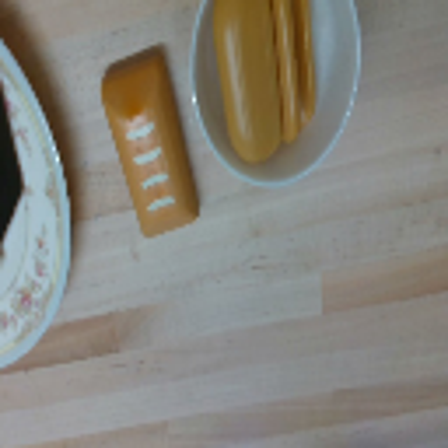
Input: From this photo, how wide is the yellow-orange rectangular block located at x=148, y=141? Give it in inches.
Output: 1.8 in
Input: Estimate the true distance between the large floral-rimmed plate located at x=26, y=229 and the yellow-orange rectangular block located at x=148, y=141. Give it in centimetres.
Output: 11.7 cm
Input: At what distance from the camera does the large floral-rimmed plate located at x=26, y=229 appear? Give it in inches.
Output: 13.6 in
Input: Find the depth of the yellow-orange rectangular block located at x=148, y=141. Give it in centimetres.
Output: 31.5 cm
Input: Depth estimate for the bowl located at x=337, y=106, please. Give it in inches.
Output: 12.0 in
